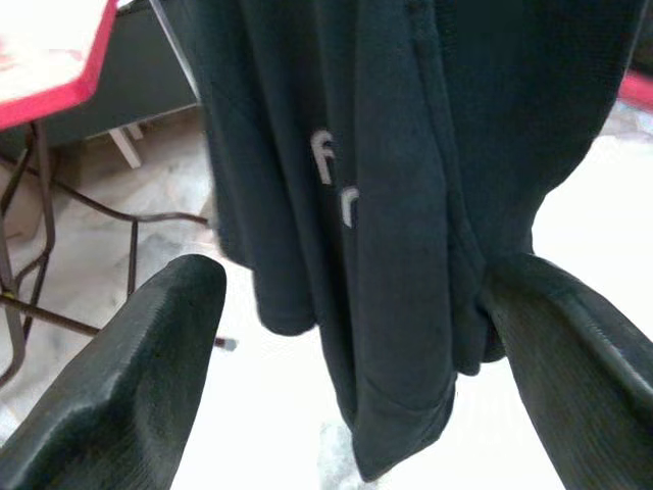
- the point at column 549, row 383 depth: 2.9 inches
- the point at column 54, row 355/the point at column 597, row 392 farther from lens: the point at column 54, row 355
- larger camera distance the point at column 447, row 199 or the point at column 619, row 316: the point at column 447, row 199
